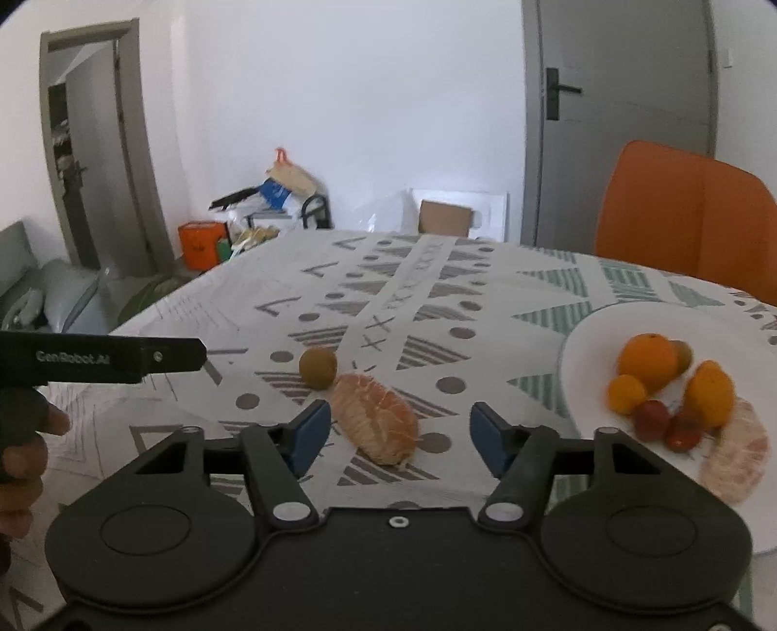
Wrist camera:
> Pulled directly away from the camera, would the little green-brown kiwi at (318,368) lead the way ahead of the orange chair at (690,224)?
No
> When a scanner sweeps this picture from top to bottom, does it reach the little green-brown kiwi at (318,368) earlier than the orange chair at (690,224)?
No
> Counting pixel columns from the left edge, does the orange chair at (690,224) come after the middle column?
Yes
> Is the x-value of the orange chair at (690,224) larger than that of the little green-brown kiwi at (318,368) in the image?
Yes
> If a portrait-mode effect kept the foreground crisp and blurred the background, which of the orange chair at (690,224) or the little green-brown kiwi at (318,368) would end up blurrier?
The orange chair
